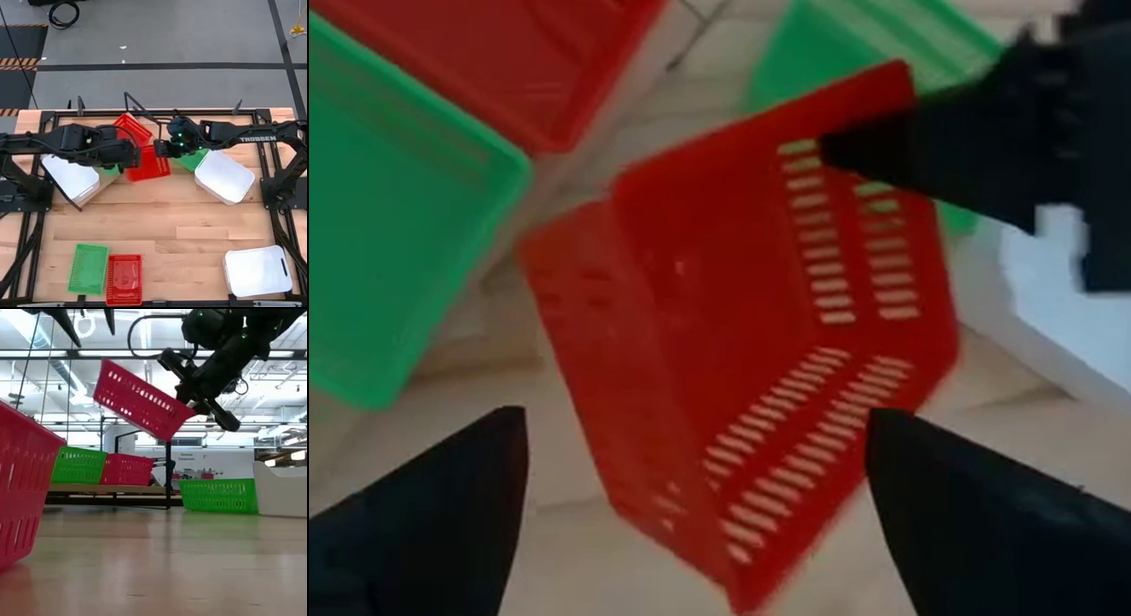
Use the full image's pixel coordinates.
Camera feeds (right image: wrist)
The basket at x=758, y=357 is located 6 in from the end effector's fingertips.
